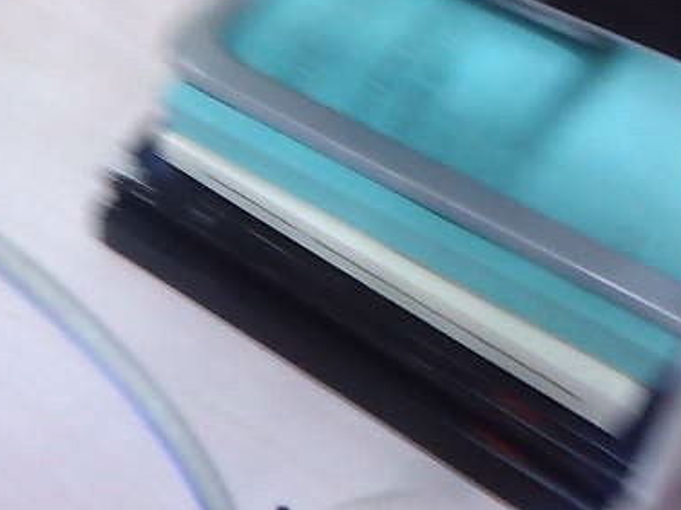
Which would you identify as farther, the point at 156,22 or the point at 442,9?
the point at 156,22

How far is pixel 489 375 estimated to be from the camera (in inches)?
14.49

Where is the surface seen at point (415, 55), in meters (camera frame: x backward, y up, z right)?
(-0.394, 0.097, 0.036)

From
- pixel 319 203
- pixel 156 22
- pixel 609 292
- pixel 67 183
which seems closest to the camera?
pixel 609 292

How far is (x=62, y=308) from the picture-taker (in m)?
0.411

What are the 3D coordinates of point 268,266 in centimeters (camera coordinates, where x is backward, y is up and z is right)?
(-39.1, -0.6, -3.4)

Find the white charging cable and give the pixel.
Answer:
(42, 288)

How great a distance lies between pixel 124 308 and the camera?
16.60 inches

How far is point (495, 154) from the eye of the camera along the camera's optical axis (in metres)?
0.367

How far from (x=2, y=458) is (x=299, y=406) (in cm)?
13.6

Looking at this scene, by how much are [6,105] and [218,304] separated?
0.626 ft

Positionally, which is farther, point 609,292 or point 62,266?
point 62,266

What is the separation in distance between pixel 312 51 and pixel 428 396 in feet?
0.563

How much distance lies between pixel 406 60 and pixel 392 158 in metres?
0.064

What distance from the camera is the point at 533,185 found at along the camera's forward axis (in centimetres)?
35.9

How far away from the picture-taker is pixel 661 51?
0.292 metres

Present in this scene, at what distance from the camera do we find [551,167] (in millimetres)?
365

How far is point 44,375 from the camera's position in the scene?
1.315 feet
